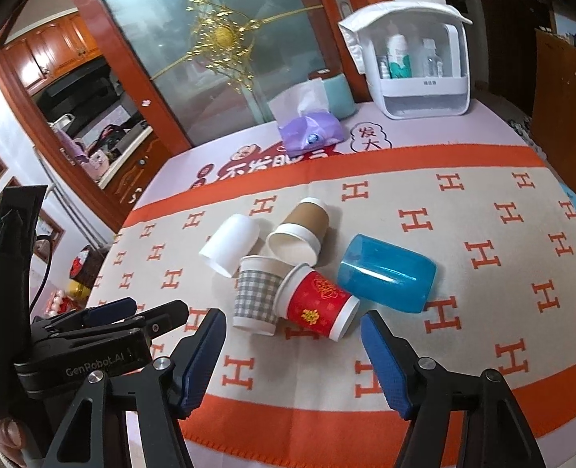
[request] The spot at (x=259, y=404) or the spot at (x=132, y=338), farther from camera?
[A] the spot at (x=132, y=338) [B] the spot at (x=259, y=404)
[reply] B
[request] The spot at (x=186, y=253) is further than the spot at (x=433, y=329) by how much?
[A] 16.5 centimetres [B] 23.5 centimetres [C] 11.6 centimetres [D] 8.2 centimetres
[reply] B
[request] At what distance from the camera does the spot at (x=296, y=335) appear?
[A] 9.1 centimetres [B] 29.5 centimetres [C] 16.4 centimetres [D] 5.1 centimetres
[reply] B
